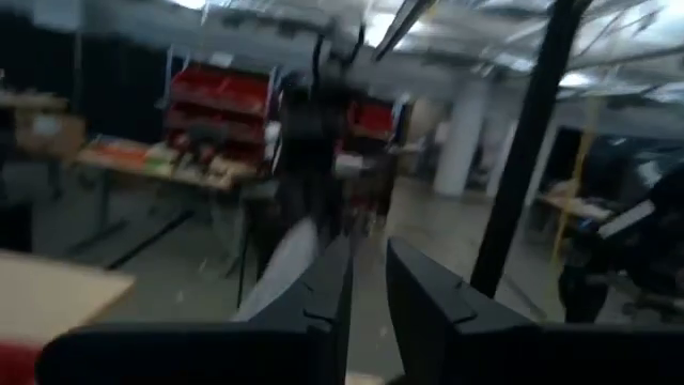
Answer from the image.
the grey garment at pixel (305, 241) distance from fingertips ... 9.6 in.
